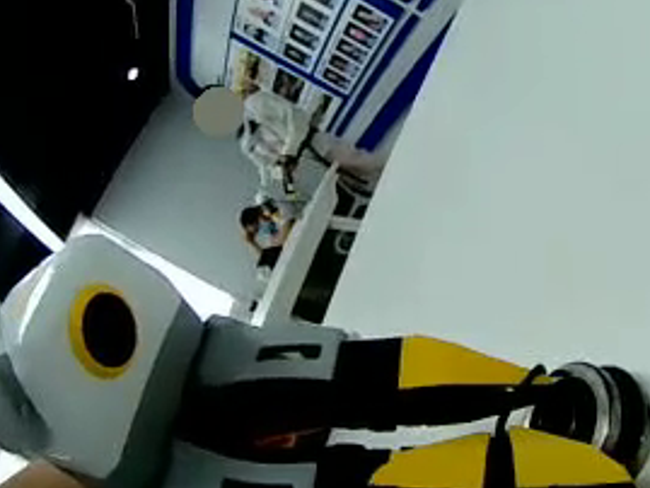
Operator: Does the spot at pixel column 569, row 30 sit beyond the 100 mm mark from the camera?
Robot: Yes.
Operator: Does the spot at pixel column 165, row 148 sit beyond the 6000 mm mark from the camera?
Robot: No.
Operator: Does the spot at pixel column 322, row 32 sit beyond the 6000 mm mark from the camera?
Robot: No.
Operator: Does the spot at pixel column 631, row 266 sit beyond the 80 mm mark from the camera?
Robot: Yes.
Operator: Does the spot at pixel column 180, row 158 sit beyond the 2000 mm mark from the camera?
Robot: Yes.
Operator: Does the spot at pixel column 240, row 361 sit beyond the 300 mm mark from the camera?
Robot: No.
